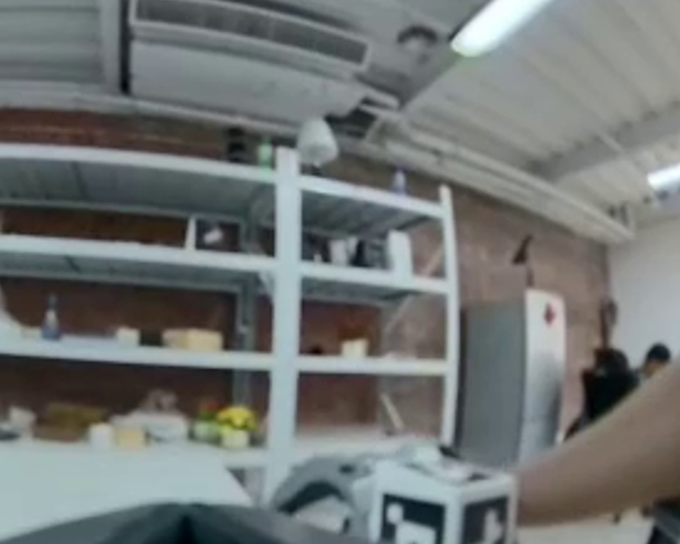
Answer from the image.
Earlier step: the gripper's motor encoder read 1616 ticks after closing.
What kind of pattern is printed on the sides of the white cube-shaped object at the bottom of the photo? It has black-and-white square markings that look like fiducial tags.
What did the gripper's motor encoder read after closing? 1616 ticks
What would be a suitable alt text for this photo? Blurry wide-angle view of shelves holding small items along a brick wall under a ceiling with bright lights.
Is it more than 2.3 metres from the camera to point 119,181? Write 1 for yes and 0 for no. 0
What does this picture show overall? It shows a tilted, blurry view of a room with metal shelving against a brick wall, a tall grey cabinet or fridge, and someone's arm reaching in from the right.
